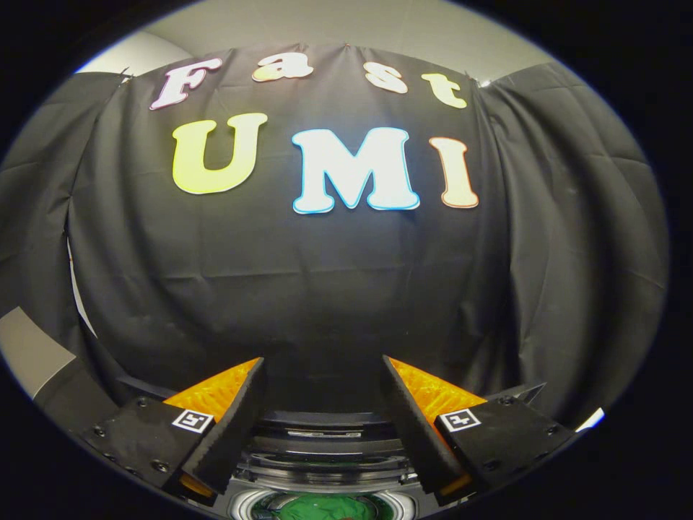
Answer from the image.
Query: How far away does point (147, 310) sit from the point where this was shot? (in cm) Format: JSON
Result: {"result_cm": 58.3}
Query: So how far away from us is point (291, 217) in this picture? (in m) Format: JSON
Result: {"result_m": 0.648}
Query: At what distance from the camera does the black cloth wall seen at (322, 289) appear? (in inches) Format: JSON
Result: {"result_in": 26.4}
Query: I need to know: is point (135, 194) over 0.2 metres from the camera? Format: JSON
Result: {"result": true}
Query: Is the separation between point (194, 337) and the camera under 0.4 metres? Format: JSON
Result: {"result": false}
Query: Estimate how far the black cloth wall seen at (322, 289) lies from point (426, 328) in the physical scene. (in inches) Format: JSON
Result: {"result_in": 15.3}
